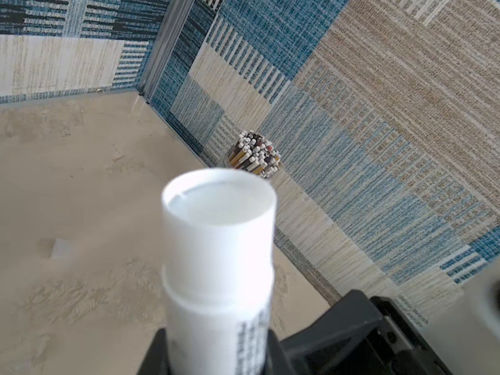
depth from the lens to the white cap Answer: Approximately 0.059 m.
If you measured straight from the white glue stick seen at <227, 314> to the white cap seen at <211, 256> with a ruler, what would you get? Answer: Approximately 0.013 m.
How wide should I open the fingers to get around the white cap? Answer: Approximately 0.021 m.
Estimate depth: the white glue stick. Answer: Approximately 0.063 m.
